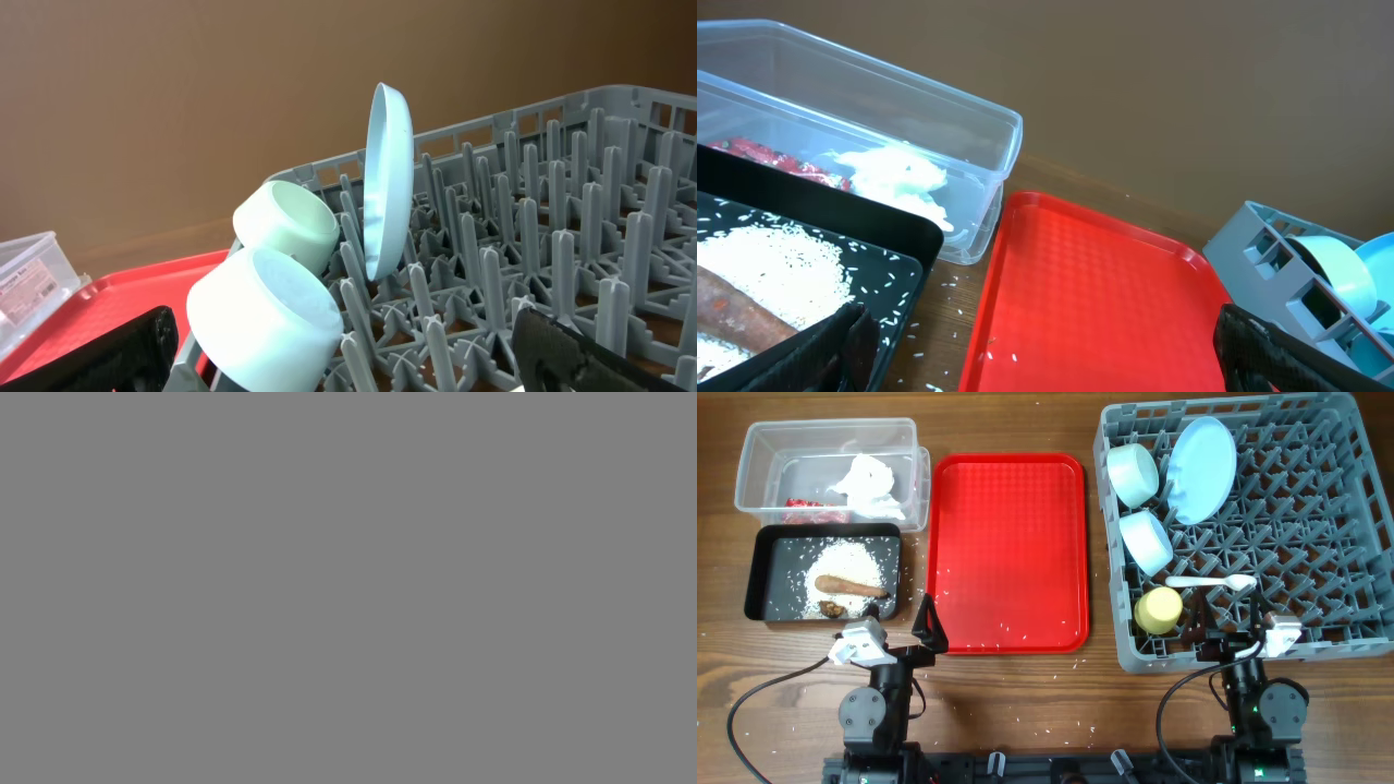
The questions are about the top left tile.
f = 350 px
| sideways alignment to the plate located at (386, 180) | 2.9 centimetres to the right |
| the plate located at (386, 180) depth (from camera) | 26.0 centimetres |
